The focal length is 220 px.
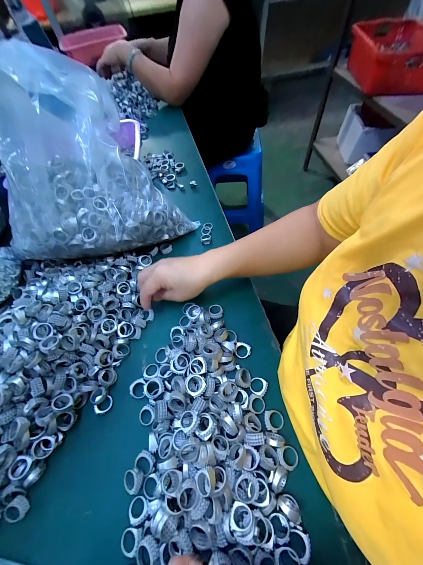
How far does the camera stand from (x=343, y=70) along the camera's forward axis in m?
1.015

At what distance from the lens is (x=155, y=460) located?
0.270 metres

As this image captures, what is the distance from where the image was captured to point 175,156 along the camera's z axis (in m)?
0.611

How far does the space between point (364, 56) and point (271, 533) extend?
1330 mm

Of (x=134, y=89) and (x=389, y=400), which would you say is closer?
(x=389, y=400)

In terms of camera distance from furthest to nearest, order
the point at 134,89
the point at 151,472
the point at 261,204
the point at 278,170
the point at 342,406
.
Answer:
the point at 278,170, the point at 261,204, the point at 134,89, the point at 151,472, the point at 342,406

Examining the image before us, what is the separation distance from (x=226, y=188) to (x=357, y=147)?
2.369 feet

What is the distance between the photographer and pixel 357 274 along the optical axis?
0.192 metres

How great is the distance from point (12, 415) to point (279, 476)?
32.5 cm

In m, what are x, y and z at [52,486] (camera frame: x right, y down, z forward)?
(-0.196, 0.252, 0.275)

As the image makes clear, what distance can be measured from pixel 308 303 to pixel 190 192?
0.414 m

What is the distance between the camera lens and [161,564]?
219mm

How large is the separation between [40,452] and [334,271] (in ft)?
1.318

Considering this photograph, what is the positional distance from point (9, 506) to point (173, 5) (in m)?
1.932

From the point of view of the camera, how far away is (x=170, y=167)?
0.595 metres

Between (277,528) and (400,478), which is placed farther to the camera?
(277,528)

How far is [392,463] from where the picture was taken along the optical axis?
128mm

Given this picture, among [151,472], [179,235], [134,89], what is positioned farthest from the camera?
[134,89]

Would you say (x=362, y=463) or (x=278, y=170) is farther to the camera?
(x=278, y=170)

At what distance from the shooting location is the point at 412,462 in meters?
0.120

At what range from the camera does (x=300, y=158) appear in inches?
60.70

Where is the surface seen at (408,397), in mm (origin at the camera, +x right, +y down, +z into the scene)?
(124, 72, 140)

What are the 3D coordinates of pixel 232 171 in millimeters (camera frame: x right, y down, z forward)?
(99, -520, 1046)
